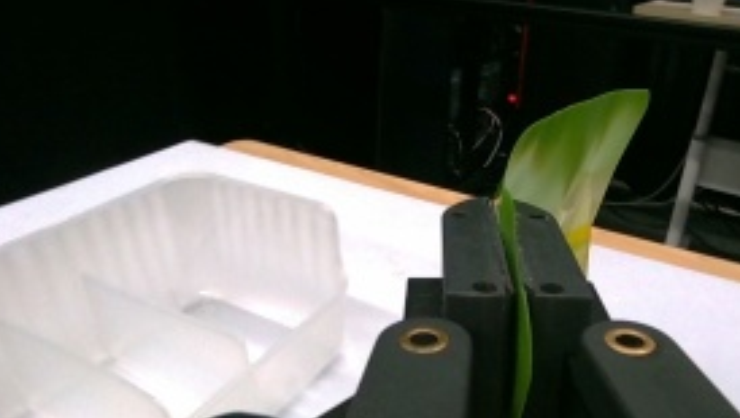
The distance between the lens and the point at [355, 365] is 0.358 meters.
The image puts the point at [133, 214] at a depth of 0.375 meters.
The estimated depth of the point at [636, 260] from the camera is 0.450 meters.
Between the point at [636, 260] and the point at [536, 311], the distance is 0.422 meters.
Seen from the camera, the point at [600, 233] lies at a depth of 0.504 meters.
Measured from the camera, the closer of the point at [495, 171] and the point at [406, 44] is the point at [406, 44].
